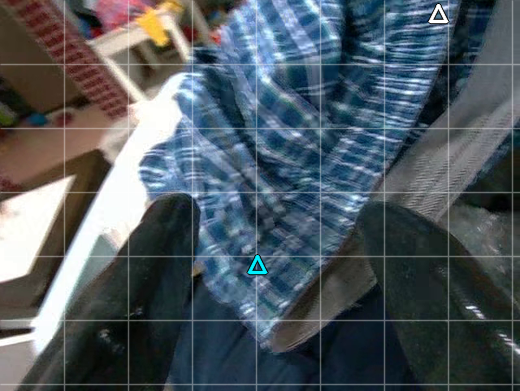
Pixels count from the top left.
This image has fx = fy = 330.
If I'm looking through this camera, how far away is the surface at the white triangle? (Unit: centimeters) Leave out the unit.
14.2
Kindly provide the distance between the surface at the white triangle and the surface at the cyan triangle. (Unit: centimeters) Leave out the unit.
13.6
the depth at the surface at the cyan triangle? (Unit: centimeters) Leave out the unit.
15.4
